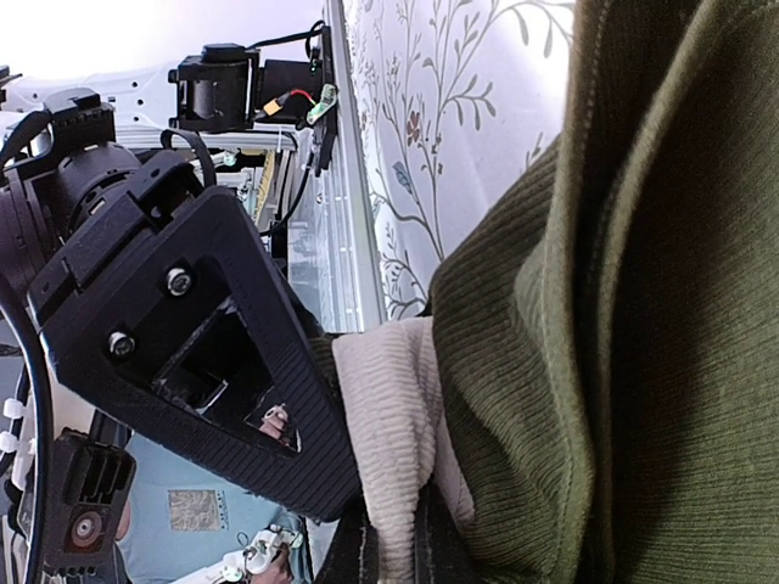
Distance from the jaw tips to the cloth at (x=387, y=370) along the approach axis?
1.1 cm.
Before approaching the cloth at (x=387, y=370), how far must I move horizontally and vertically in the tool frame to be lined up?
0.2 cm left, 3.3 cm up.
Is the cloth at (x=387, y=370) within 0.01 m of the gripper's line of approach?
No.
